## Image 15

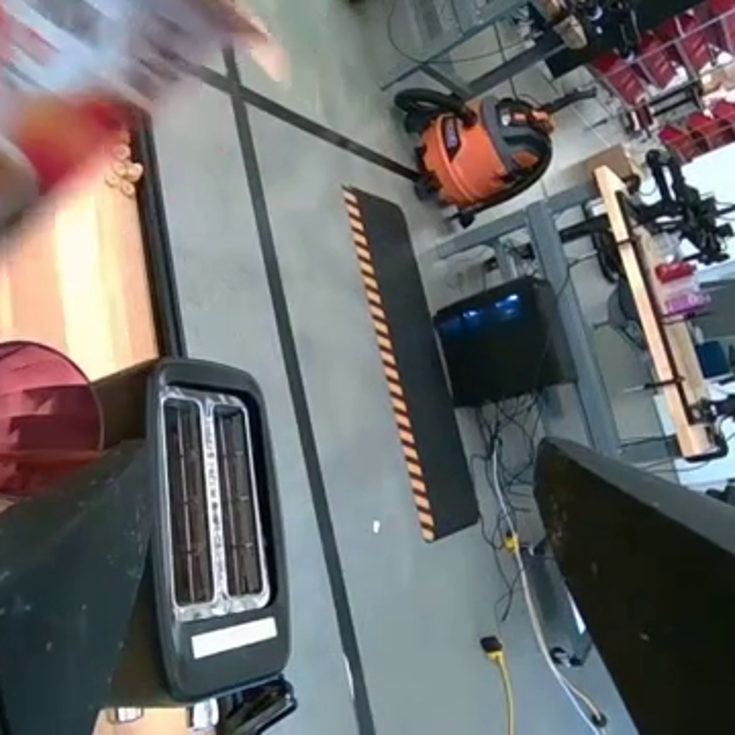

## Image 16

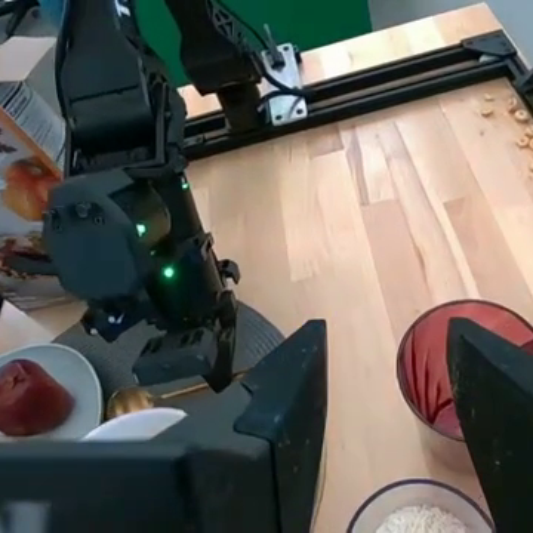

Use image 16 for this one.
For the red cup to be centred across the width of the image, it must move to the left.
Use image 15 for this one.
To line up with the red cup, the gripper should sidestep left.
